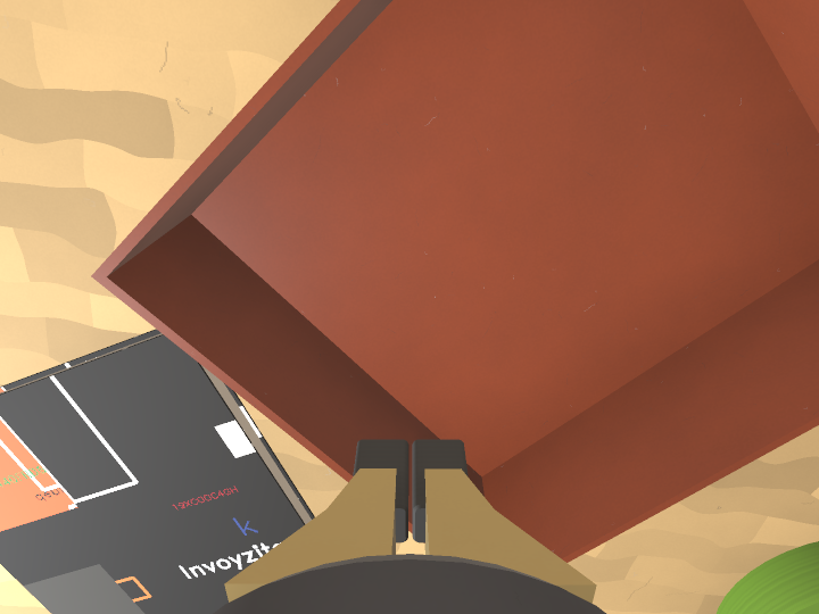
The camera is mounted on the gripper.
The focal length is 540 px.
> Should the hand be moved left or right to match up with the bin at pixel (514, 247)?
right
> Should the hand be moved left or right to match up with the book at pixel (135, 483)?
left
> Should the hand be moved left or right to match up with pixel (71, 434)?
left
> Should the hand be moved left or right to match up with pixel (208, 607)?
left
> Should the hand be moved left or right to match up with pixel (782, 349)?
right
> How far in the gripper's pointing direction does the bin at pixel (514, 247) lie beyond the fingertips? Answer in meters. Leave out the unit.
0.079
